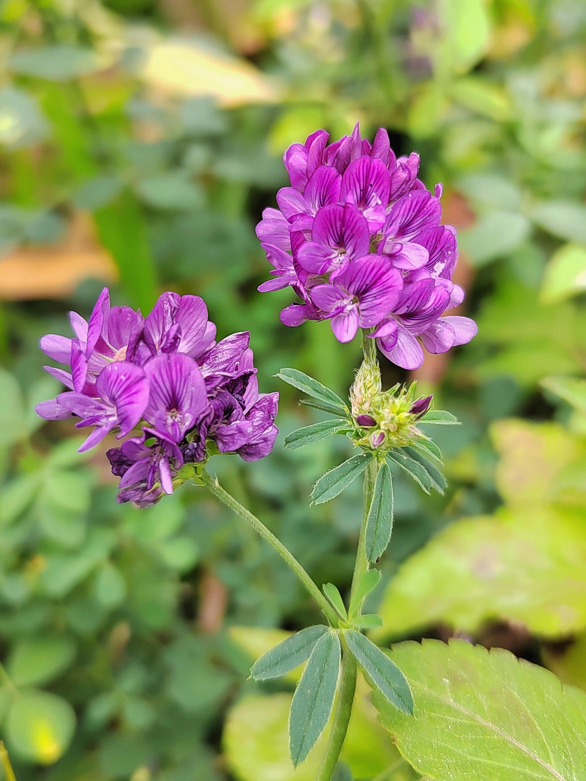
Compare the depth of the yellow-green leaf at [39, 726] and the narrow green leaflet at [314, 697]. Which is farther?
The yellow-green leaf is the farther one.

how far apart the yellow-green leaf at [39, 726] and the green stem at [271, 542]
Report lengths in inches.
About 3 inches.

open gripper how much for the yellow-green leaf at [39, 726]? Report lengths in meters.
Close to 0.01 meters.

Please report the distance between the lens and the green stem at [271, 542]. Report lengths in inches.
About 5 inches.

